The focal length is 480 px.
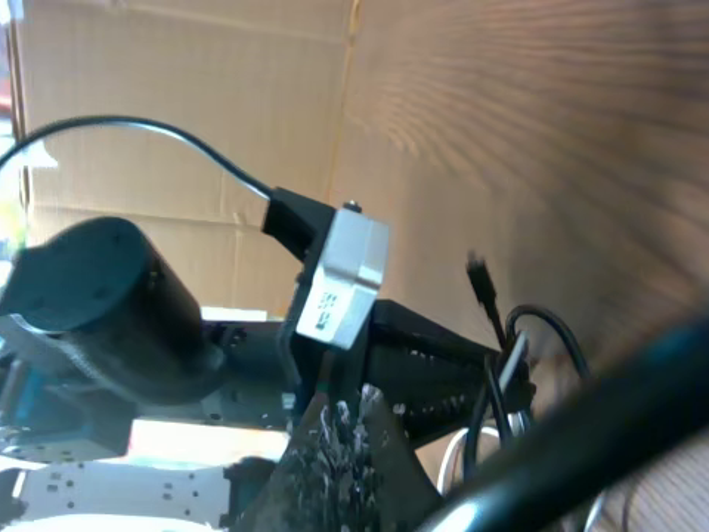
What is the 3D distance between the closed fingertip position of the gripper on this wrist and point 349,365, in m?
0.115

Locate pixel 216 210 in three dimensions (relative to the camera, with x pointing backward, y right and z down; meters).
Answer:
(-0.980, -0.285, -0.114)

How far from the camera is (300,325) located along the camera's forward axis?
0.601 feet

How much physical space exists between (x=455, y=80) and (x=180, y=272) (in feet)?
2.585

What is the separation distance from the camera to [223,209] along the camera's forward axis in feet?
3.221

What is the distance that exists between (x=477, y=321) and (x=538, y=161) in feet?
0.370

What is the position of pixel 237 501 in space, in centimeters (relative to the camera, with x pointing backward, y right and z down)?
(-50.1, -12.4, 24.9)

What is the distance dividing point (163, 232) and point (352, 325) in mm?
892

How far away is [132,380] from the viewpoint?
199 millimetres

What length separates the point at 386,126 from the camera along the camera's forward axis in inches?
23.84

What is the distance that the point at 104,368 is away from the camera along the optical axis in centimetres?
18.9

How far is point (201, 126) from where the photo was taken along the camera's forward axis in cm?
90.9

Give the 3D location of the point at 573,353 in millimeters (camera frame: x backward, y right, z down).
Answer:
(-234, 105, 42)

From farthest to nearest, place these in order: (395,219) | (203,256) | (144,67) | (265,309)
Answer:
(265,309) → (203,256) → (144,67) → (395,219)

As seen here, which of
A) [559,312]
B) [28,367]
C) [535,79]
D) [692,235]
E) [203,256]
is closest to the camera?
[692,235]

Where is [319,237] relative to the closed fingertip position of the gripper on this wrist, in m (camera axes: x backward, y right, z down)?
(-0.088, -0.010, -0.045)

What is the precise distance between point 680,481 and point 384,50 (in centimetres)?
60.5

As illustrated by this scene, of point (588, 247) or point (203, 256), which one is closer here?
point (588, 247)

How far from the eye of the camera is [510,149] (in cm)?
30.7

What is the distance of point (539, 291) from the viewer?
0.870 feet

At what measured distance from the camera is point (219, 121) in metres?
0.912

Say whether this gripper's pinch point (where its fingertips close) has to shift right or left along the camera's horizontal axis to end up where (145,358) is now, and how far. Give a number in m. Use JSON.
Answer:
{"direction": "left", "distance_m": 0.083}

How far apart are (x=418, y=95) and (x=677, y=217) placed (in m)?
0.350

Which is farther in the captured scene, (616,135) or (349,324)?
(616,135)

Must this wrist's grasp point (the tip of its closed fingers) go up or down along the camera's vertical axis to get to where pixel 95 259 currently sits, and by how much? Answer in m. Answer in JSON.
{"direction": "up", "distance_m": 0.037}

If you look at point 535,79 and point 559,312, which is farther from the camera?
point 535,79

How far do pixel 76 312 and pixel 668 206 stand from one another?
0.756 ft
